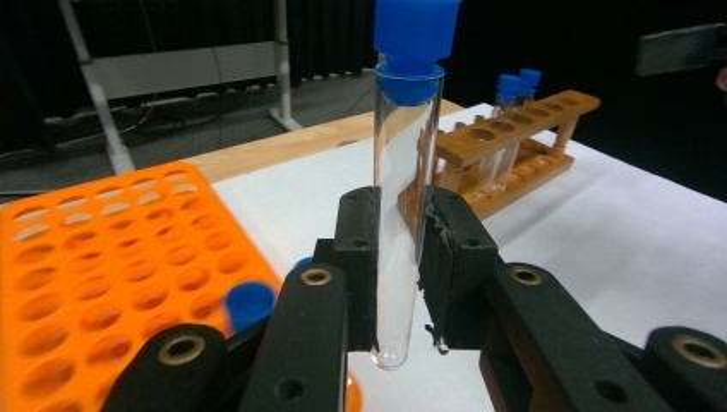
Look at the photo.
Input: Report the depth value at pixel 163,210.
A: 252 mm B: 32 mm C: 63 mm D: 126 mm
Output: A: 252 mm
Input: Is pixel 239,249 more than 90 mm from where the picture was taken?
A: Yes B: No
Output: A: Yes
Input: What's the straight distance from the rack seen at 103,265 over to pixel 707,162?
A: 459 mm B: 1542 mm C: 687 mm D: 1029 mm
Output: D: 1029 mm
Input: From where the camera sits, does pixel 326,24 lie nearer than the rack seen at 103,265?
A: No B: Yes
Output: A: No
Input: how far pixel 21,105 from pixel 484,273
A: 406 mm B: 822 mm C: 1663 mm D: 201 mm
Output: C: 1663 mm
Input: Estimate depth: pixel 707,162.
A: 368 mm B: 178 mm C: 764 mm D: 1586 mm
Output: C: 764 mm
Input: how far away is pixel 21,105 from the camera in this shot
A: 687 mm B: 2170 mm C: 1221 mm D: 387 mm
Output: C: 1221 mm
